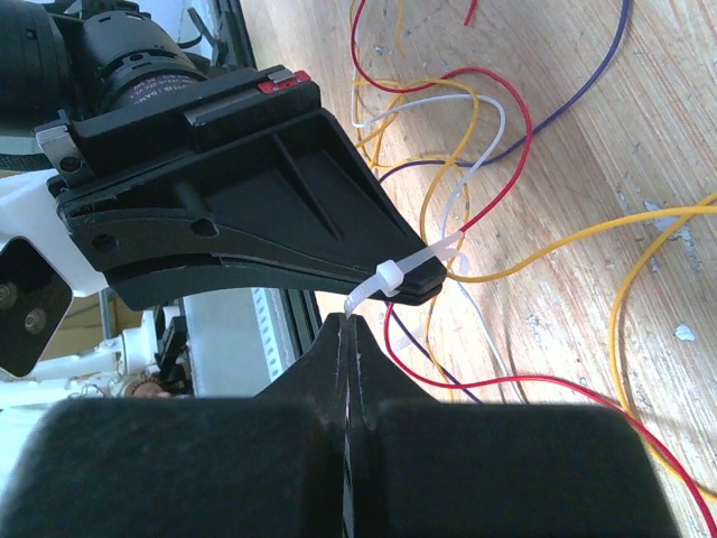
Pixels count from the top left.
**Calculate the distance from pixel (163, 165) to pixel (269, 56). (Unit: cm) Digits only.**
31.2

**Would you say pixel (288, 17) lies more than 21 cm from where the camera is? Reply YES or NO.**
YES

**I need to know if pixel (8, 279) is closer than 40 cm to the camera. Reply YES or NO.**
YES

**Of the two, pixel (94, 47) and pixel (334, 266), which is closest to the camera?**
pixel (334, 266)

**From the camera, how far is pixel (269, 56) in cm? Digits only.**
41.0

